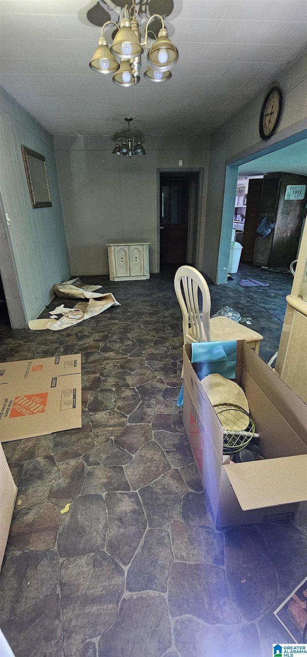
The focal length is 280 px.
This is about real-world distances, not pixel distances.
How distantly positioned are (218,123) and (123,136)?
1.66m

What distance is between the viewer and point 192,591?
1.10 meters

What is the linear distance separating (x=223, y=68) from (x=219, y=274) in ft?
9.51

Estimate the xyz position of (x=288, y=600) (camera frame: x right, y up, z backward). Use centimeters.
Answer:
(51, -102, -106)

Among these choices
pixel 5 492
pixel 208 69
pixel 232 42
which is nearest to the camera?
pixel 5 492

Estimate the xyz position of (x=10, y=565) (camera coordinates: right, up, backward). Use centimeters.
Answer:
(-60, -100, -119)

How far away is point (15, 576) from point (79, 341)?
214 cm

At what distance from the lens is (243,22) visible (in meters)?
2.06

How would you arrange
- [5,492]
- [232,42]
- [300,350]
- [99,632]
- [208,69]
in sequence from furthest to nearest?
[208,69], [232,42], [300,350], [5,492], [99,632]

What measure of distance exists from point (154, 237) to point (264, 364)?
487cm

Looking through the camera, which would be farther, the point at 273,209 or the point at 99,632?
the point at 273,209

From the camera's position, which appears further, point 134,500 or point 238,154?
point 238,154

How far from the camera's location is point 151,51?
1.71 meters

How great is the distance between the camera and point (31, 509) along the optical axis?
1405 millimetres

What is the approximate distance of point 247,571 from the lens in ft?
3.77

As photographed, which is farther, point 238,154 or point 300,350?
point 238,154

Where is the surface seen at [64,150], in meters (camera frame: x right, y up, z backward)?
(-1.62, 3.24, -5.13)

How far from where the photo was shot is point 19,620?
1.03m

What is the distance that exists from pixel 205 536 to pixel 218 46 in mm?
3483

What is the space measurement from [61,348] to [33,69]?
269 cm

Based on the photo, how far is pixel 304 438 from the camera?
1120 millimetres

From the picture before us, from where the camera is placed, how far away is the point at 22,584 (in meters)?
1.13

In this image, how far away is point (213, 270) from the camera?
529cm
